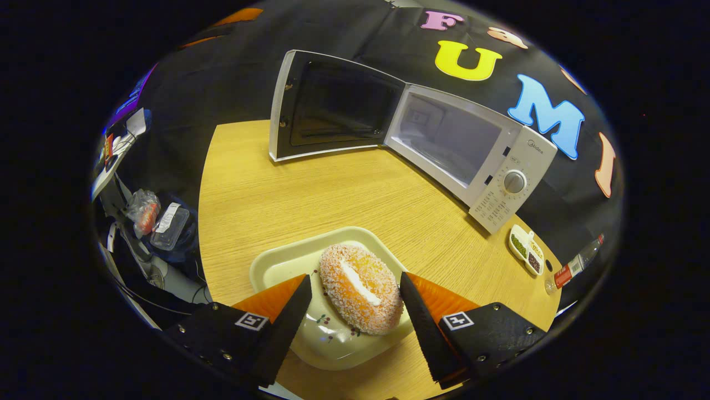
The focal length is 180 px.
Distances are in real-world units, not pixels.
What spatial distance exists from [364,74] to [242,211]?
1.168 ft

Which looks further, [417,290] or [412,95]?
[412,95]

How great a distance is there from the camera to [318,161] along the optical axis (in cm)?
35.5

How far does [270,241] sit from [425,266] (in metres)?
0.200

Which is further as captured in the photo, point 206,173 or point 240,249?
point 206,173

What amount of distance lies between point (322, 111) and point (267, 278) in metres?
0.317

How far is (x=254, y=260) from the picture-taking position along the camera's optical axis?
0.157 m

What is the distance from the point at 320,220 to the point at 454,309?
7.73 inches

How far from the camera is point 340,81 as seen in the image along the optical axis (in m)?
0.252

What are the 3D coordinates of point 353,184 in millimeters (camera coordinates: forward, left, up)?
(320, 4, 40)

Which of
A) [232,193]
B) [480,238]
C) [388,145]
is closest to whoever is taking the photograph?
[232,193]

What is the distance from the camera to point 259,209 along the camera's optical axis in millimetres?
221

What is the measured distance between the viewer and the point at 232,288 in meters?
0.130

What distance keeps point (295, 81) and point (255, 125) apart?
36.6 centimetres

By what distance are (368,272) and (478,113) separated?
37.0 cm

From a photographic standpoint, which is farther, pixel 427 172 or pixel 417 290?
pixel 427 172

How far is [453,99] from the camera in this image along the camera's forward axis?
11.02 inches

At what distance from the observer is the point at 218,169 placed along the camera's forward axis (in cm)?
25.8

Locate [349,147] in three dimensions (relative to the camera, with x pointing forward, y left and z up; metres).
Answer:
(0.407, 0.016, 0.153)

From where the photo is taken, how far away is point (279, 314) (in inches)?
3.08

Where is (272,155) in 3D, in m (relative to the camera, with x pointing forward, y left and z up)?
(0.295, 0.157, 0.103)

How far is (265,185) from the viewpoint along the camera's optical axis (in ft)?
0.854

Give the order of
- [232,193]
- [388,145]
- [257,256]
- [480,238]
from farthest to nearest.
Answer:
[388,145] > [480,238] > [232,193] > [257,256]
